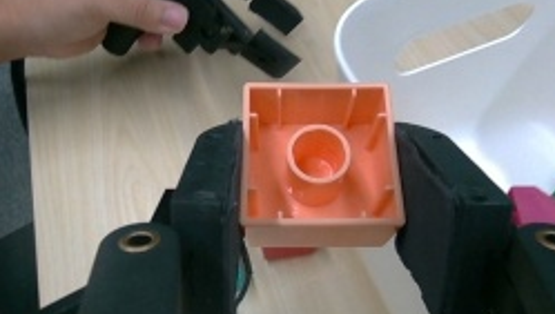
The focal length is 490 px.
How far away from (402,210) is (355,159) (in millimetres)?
21

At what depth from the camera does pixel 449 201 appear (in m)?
0.074

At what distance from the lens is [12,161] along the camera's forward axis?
110.6cm

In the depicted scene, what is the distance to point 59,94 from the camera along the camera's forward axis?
1.274 feet

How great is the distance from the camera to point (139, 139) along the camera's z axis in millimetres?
357

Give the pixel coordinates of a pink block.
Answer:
(540, 203)

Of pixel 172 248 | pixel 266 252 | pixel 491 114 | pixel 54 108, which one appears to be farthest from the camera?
pixel 54 108

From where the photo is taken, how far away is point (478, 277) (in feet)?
0.249

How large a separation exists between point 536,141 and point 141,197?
0.871ft

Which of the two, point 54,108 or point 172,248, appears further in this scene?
point 54,108

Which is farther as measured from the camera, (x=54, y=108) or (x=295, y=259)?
(x=54, y=108)

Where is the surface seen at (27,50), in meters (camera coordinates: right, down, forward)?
(-0.170, -0.073, 0.325)

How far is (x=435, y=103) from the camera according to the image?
284 mm

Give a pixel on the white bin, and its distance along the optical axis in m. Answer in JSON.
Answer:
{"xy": [429, 5], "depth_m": 0.221}

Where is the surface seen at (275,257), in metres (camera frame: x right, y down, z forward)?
(-0.001, 0.059, 0.293)

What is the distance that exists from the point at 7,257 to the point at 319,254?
26.4 cm

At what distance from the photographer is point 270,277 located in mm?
293

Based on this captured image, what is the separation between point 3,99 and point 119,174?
106.8 centimetres

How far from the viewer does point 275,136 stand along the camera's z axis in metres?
0.113
